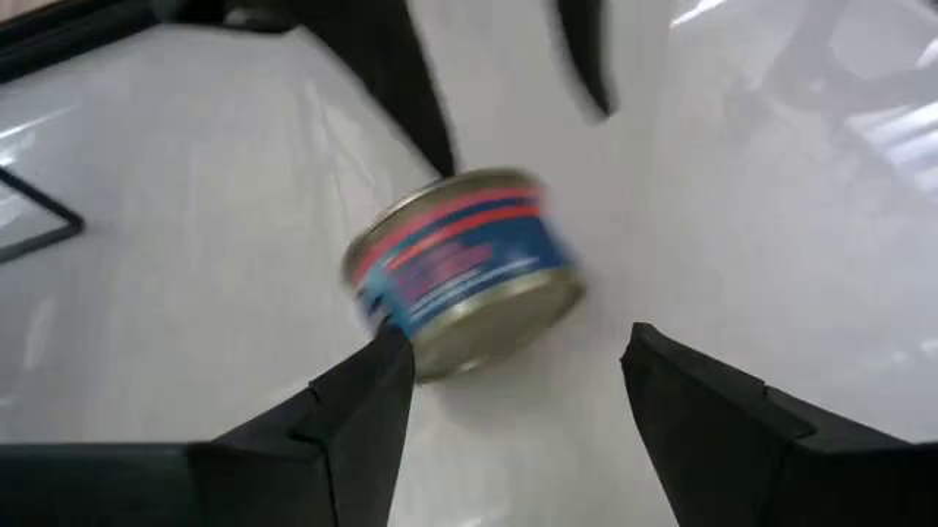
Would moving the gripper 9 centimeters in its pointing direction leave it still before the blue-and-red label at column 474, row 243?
No
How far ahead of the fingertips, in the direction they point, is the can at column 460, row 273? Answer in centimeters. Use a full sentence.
Looking down the gripper's axis, the fingertips are behind the can at column 460, row 273 by 4.1 centimeters.
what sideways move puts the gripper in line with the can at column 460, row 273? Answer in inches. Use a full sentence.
I need to move sideways to line up with the can at column 460, row 273, and the move is 0.6 inches to the left.
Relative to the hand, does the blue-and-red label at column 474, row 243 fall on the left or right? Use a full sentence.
The side of the gripper that the blue-and-red label at column 474, row 243 is on is the left.
